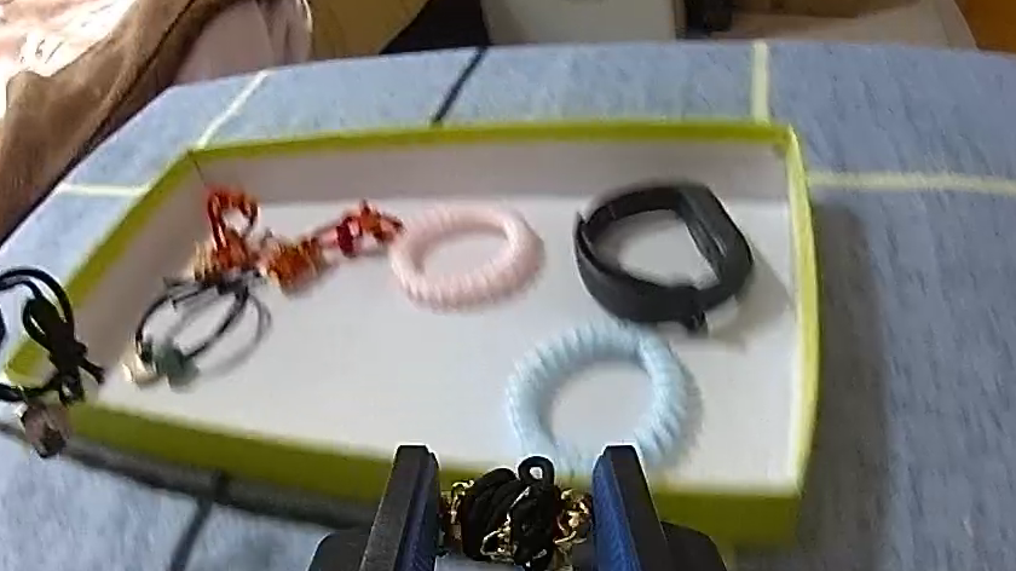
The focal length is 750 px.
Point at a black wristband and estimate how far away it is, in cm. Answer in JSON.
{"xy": [638, 298], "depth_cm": 22.6}
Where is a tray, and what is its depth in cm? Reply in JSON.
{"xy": [348, 375], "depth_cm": 24.6}
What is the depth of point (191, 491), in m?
0.222
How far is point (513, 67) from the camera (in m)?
0.386
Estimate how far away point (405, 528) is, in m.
0.095
